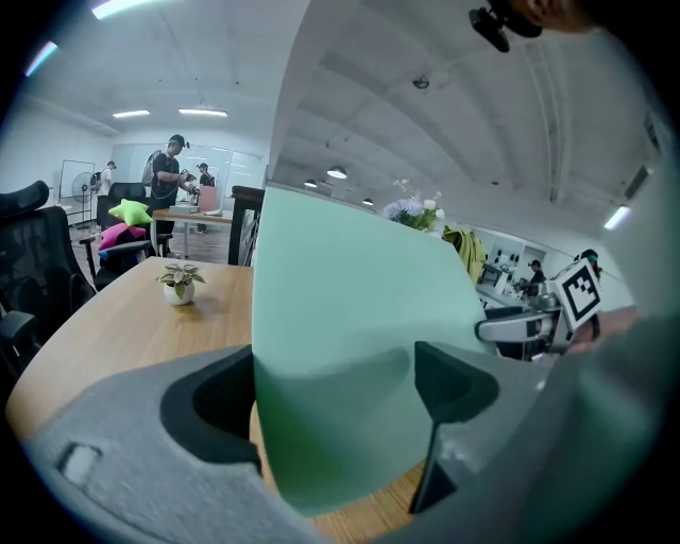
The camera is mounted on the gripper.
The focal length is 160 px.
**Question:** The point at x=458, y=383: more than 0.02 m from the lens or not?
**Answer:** Yes

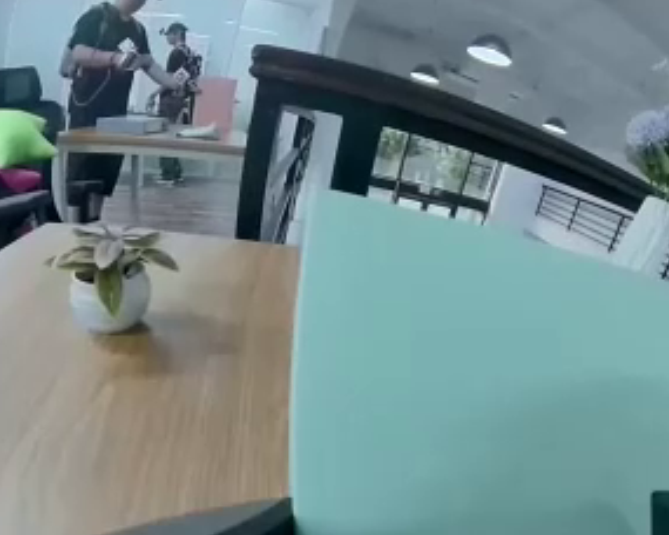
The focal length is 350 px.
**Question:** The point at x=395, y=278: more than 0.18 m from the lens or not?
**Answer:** No

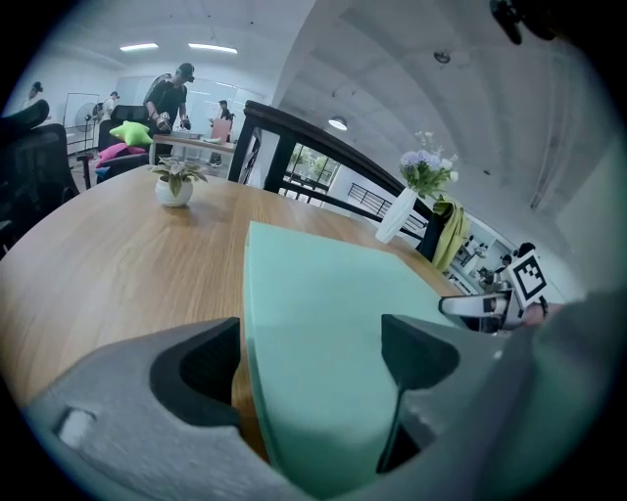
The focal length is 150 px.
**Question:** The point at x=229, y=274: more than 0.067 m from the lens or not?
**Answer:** Yes

